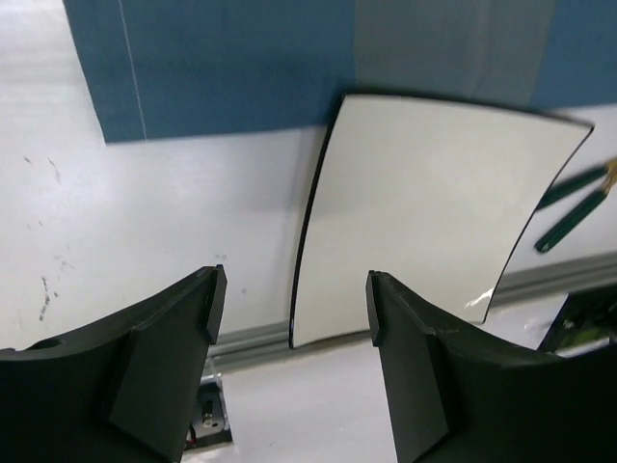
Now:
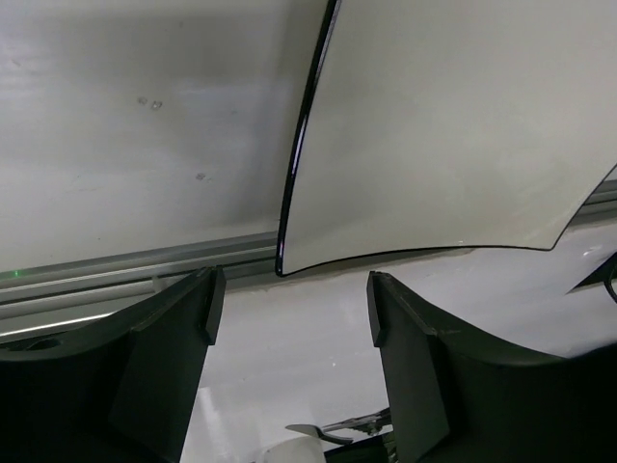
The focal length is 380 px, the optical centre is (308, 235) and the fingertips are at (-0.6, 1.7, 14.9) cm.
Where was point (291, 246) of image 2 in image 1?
[299, 323]
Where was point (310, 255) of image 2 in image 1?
[314, 331]
